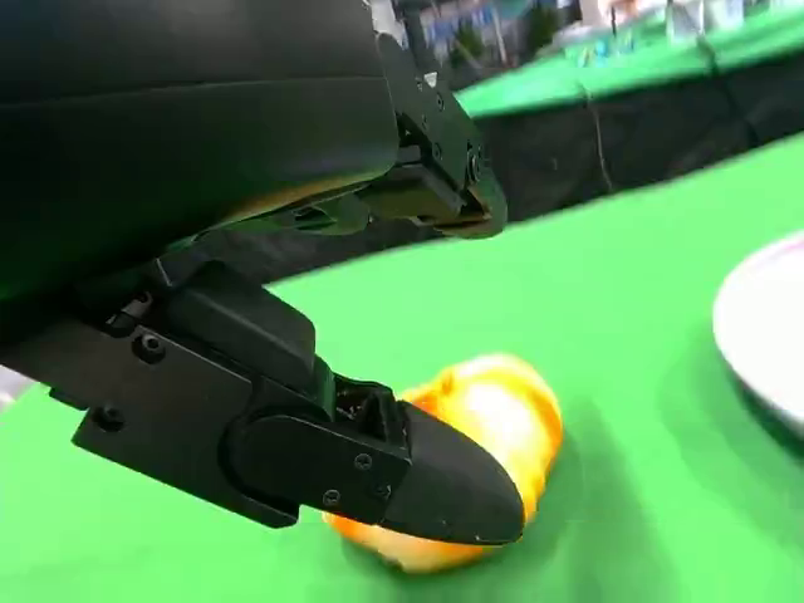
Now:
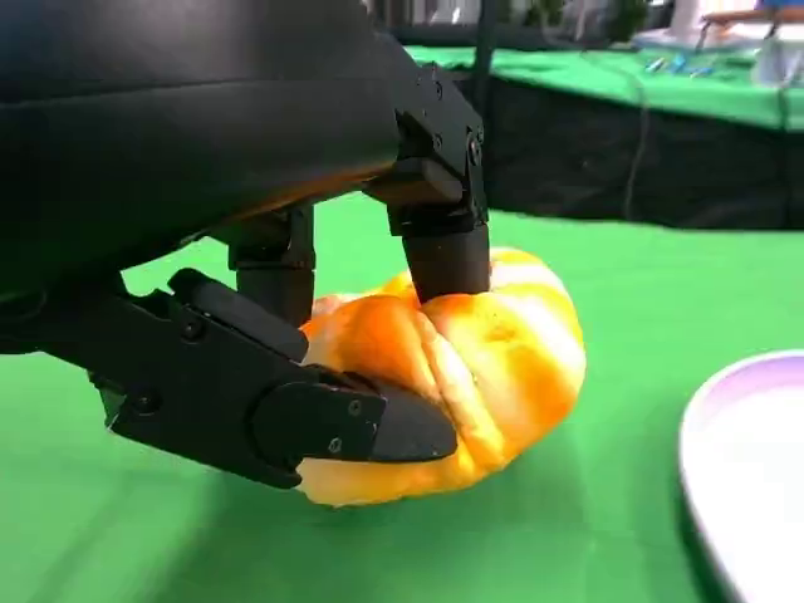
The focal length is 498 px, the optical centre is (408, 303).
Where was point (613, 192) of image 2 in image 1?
[589, 176]
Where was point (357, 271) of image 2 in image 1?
[404, 316]
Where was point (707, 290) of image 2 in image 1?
[705, 223]
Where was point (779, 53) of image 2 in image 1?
[683, 10]
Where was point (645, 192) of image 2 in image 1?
[618, 166]
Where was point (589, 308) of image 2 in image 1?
[612, 272]
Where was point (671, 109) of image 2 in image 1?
[611, 89]
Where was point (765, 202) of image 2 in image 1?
[729, 135]
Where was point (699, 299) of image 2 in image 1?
[701, 232]
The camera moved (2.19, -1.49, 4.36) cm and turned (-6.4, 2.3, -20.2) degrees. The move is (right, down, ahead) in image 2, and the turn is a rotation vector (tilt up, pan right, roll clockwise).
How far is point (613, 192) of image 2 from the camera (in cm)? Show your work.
In image 1: (589, 176)
Lens distortion: small
With the camera's turn undone = (589, 176) rotated by (6.4, -2.3, 20.2) degrees = (614, 187)
Parallax in y = 187 - 192 = -5 px, too small to triangulate
Depth by eye ≈ 79.0 cm
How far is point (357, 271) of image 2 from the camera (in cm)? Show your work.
In image 1: (404, 316)
Lens distortion: small
With the camera's turn undone = (404, 316) rotated by (6.4, -2.3, 20.2) degrees = (390, 256)
Parallax in x = 390 - 357 = 33 px
Pixels from centre = 390 - 408 = -18 px
Depth = (focal length * move right - pixels from centre * move ahead) / parallax = (498 * 2.19 - (-18) * 4.36) / 33 = (1090.62 - (-78.48)) / 33 = 1169.1 / 33 = 35.4 cm
